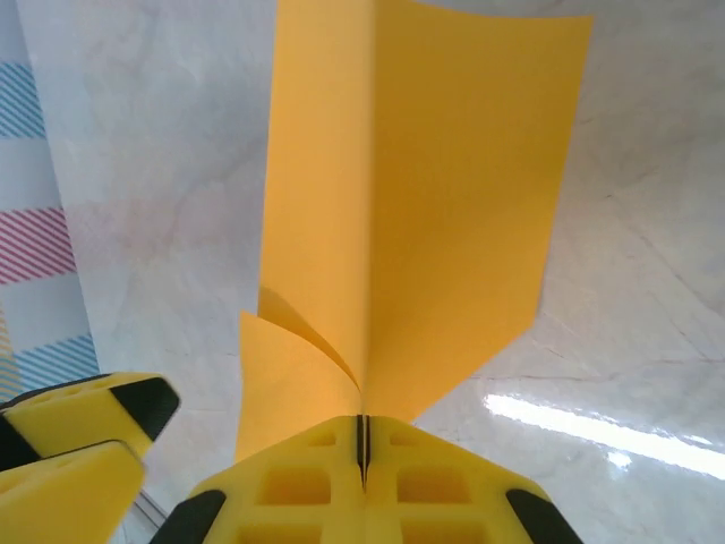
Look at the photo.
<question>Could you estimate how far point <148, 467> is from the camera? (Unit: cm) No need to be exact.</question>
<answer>About 52 cm</answer>
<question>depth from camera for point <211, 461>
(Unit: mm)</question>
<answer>About 385 mm</answer>
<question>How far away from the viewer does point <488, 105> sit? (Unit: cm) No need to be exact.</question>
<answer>About 14 cm</answer>
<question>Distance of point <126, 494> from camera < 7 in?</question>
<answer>Yep</answer>
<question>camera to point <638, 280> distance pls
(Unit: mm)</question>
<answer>About 133 mm</answer>
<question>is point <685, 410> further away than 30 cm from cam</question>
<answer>Nope</answer>
